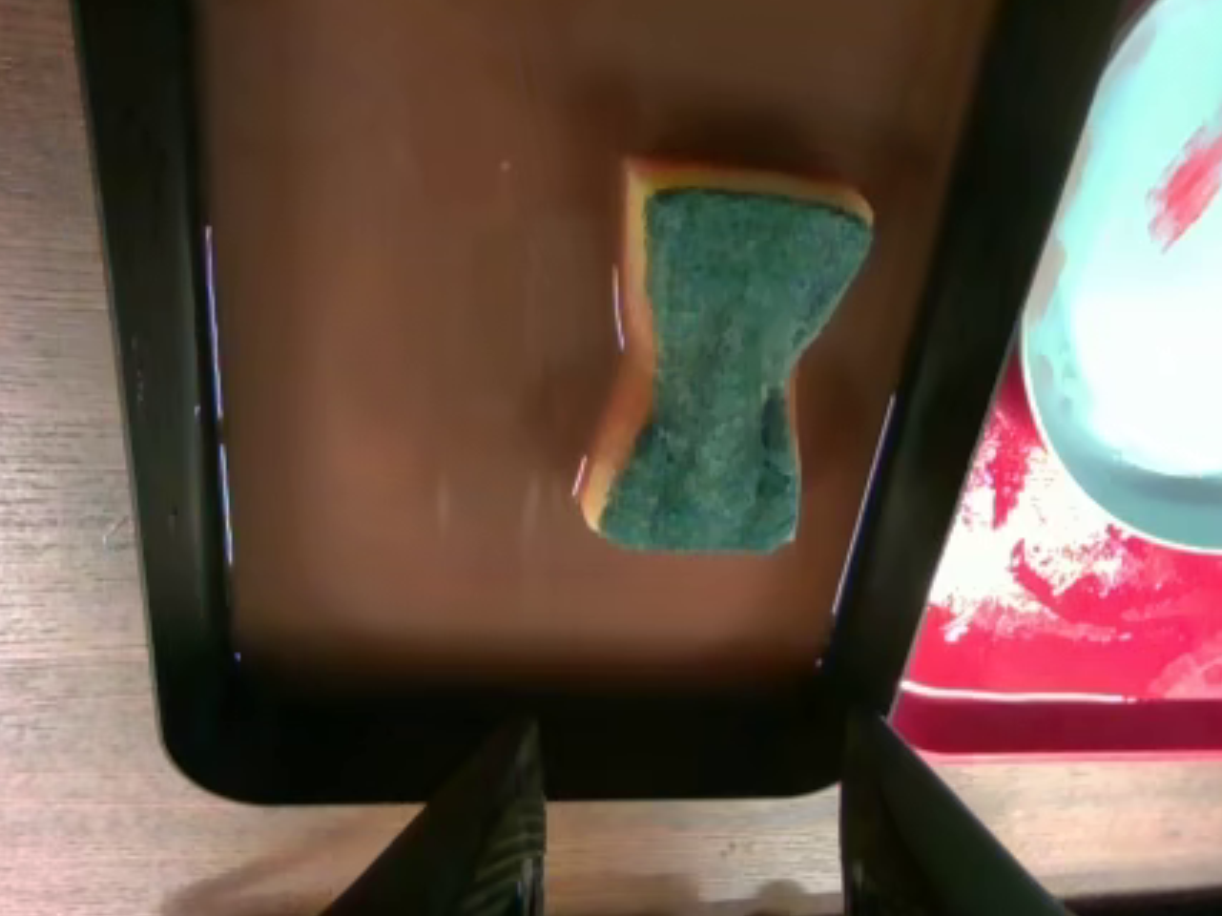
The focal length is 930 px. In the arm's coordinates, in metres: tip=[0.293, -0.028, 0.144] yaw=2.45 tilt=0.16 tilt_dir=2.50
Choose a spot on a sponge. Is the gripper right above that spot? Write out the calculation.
Sponge: at (728, 353)
Where the gripper would land: (605, 309)
Error right in the image ≈ 0.026 m
Error up in the image ≈ -0.003 m
Image right, in the arm's axes = (cos(yaw), sin(yaw)) = (cos(2.45), sin(2.45)) = (-0.770, 0.638)
Image up, in the arm's axes = (-sin(yaw), cos(yaw)) = (-0.638, -0.770)
Move = error right · image right + error up · image up = 0.026 · (-0.770, 0.638) + (-0.003) · (-0.638, -0.770) = (-0.018, 0.019) m
New position = tip + move = (0.293, -0.028) + (-0.018, 0.019) = (0.275, -0.009) m
Length of the move = √((-0.018)² + 0.019²) = 0.026 m
Lined up (within 0.02 m)? 0.026 ≥ 0.02, so no
